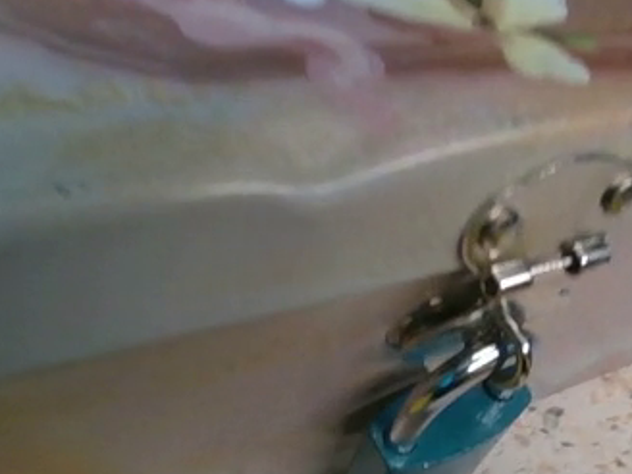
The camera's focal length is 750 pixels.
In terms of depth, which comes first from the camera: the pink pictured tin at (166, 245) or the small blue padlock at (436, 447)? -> the pink pictured tin
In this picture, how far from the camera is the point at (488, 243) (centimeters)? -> ~6.8 centimeters
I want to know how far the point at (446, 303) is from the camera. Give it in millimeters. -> ~79 millimeters
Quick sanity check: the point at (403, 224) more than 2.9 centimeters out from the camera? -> yes
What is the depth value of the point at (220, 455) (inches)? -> ~3.7 inches
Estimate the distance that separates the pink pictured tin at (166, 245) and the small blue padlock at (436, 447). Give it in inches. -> ~2.1 inches
